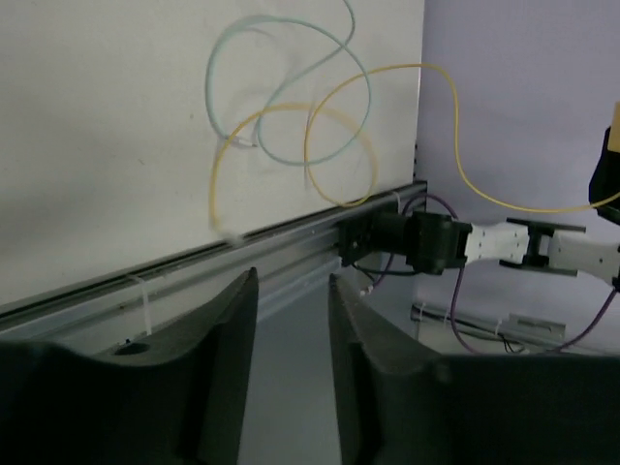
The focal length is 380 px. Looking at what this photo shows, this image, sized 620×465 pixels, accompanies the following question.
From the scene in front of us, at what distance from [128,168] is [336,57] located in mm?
309

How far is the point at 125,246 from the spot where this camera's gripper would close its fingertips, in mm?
179

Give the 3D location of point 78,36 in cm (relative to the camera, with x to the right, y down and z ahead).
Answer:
(-14.0, -12.1, 22.8)

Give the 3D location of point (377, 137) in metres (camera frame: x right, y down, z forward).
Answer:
(0.108, -0.154, 0.596)

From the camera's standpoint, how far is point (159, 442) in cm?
6.1

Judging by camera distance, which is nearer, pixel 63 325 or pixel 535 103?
pixel 63 325

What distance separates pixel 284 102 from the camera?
15.62 inches

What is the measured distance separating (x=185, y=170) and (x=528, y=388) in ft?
1.009

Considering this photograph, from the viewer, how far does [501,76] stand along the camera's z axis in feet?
2.325

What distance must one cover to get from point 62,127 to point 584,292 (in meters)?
0.854

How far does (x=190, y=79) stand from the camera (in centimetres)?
29.8

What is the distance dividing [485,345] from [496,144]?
425 mm

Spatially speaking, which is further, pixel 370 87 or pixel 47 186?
pixel 370 87

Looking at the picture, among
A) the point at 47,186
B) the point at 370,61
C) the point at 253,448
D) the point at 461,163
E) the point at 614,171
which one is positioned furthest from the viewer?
the point at 461,163

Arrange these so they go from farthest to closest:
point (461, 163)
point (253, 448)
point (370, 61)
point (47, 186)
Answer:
point (461, 163) → point (370, 61) → point (253, 448) → point (47, 186)

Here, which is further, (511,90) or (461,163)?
(461,163)

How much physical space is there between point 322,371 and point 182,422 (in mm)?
527

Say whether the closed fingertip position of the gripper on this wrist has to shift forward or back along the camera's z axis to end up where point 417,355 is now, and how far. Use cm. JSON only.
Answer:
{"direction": "back", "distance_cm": 7.7}

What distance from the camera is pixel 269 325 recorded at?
17.08 inches

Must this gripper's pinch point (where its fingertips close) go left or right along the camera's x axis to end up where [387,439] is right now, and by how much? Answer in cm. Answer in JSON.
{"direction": "right", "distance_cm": 1.8}

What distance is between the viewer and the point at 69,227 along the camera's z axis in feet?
0.789

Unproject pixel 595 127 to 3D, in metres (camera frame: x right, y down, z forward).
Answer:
(0.493, -0.185, 0.645)

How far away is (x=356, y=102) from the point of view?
525mm

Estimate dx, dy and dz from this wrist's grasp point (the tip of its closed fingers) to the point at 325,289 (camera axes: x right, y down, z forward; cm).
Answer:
(3.0, 5.8, 38.3)

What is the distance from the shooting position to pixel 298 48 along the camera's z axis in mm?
403

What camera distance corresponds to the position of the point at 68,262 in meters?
0.244

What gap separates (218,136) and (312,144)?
0.487ft
